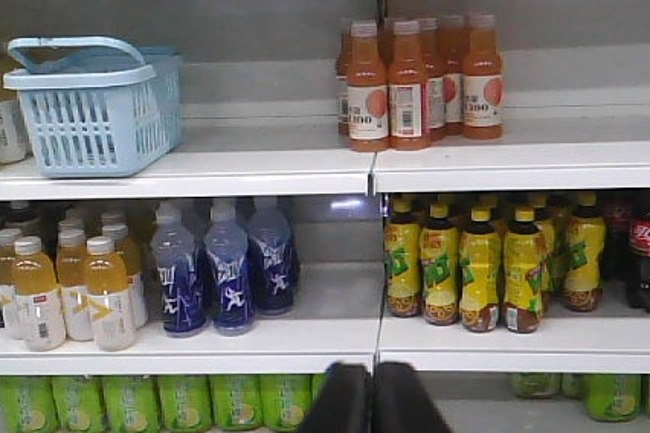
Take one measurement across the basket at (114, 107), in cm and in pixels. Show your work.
Physical span ≈ 20.7 cm
Edges: (22, 107), (179, 107)
Apparent span = 179 - 22 = 157 px
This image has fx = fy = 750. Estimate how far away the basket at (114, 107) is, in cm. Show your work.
Depth = focal length * physical span / apparent span = 750 * 20.7 / 157 = 98.9 cm
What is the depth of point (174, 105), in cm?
109.3
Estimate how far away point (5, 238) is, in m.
1.085
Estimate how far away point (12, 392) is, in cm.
133.3
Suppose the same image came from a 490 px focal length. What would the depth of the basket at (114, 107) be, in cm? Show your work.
Depth = focal length * physical span / apparent span = 490 * 20.7 / 157 = 64.6 cm
